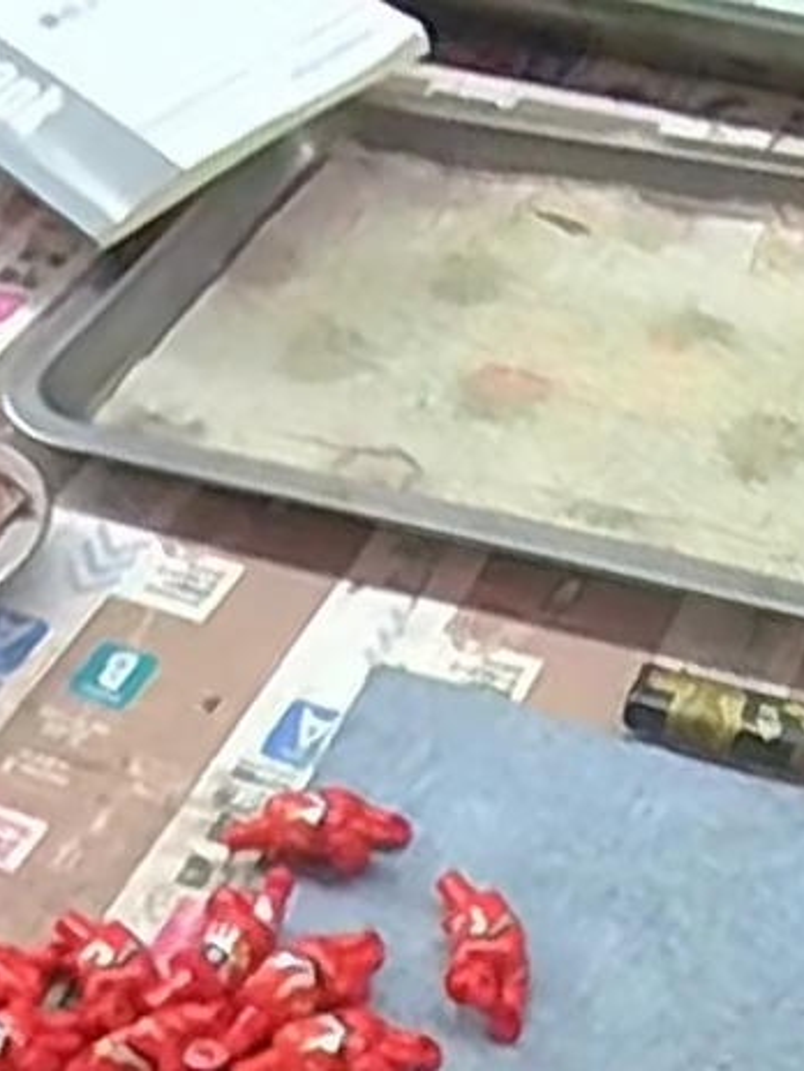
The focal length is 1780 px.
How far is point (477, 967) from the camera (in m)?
0.403
